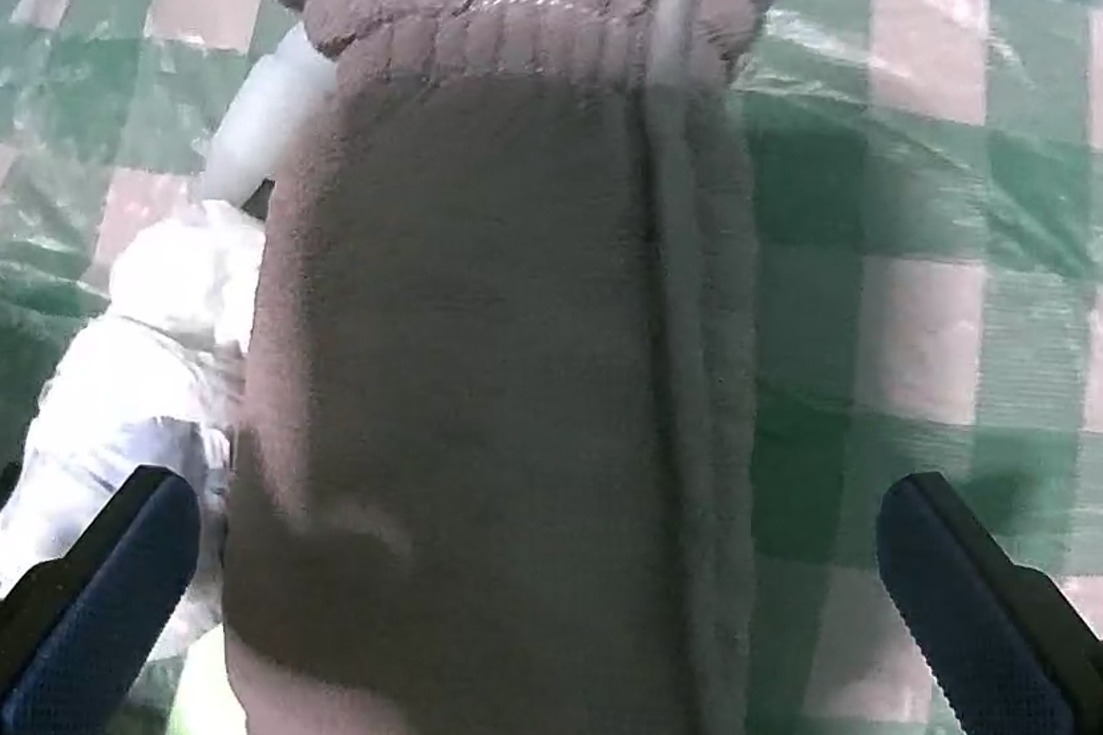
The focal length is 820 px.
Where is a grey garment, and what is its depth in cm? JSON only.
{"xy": [492, 561], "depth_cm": 12.6}
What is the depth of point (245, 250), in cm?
15.5
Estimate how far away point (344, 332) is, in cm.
12.8
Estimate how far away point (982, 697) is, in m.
0.07
